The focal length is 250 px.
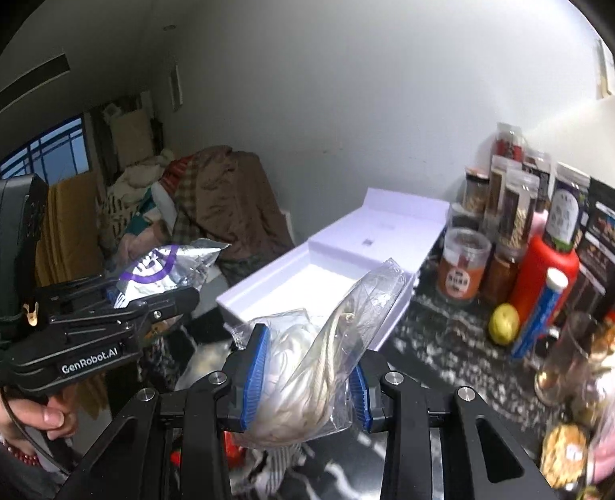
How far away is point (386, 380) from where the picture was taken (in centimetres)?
7.0

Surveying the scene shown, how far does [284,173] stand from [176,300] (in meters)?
0.887

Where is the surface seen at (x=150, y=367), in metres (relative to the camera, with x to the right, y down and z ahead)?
(-0.249, 0.181, 0.300)

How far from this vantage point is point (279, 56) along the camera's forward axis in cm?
70.5

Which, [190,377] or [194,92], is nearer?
[190,377]

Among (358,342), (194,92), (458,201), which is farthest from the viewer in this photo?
(194,92)

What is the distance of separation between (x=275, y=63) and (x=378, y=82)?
1.485 ft

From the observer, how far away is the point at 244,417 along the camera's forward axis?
5.9 cm

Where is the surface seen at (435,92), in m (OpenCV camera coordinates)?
(0.295, -0.371, 0.429)

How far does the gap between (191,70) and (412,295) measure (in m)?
1.848

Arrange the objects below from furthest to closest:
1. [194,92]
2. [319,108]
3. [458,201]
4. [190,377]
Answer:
[194,92] > [319,108] > [458,201] > [190,377]

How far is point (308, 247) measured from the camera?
49.3 centimetres

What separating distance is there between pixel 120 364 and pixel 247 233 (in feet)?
2.816

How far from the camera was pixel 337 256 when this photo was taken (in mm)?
455

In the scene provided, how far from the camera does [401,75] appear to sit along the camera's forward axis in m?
0.468

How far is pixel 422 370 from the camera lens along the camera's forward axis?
27.1 centimetres

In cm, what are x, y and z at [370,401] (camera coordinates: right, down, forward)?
(2.0, 4.6, 6.3)

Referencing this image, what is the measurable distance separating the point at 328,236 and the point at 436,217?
262mm

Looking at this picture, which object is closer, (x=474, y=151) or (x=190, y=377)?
(x=190, y=377)

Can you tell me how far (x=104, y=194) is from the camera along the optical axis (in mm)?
2392

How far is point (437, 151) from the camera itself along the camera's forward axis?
499mm

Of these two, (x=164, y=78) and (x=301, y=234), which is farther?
(x=164, y=78)

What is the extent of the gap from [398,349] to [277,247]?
2.475 ft
